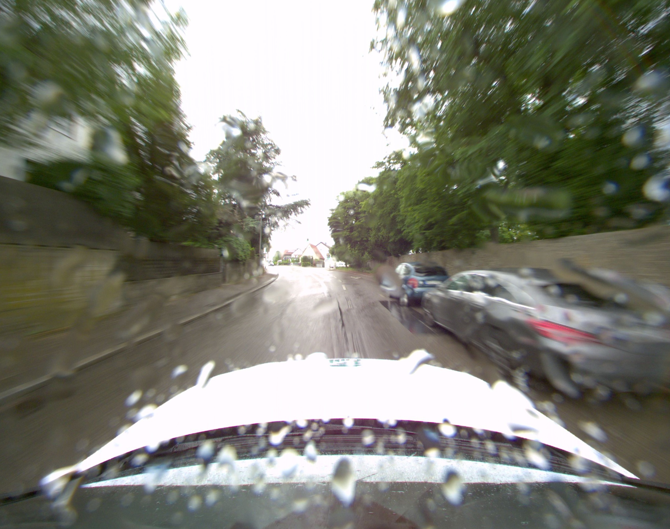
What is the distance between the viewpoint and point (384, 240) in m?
33.4

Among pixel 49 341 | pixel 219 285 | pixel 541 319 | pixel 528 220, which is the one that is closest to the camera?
pixel 541 319

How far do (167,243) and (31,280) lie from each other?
6298 millimetres

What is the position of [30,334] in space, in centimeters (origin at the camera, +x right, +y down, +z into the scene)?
(-585, 133, 504)

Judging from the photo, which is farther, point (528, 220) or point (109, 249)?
point (528, 220)

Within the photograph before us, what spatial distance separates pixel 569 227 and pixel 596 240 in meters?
0.89

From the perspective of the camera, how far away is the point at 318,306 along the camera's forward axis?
8.89 meters

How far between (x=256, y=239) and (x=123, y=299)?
26.0 meters

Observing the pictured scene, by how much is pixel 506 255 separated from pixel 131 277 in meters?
12.7

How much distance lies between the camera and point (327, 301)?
396 inches

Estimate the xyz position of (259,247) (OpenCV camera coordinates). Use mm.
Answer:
(-9418, -2159, 32418)

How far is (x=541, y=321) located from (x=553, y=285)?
0.48 m

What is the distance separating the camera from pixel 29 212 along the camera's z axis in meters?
5.11

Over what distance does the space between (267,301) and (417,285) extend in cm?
582

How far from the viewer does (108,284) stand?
22.6 ft

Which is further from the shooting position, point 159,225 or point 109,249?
point 159,225

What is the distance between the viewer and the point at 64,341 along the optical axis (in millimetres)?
4966

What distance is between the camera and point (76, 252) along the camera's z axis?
6.04 metres

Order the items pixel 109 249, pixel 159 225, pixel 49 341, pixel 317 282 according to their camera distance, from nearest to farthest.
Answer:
pixel 49 341 → pixel 109 249 → pixel 159 225 → pixel 317 282

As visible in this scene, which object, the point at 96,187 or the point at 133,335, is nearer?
the point at 133,335

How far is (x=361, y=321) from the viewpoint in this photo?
6.64 m

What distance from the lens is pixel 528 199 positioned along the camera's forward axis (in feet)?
26.1

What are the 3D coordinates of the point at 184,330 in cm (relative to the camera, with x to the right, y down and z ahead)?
(-362, 156, 628)
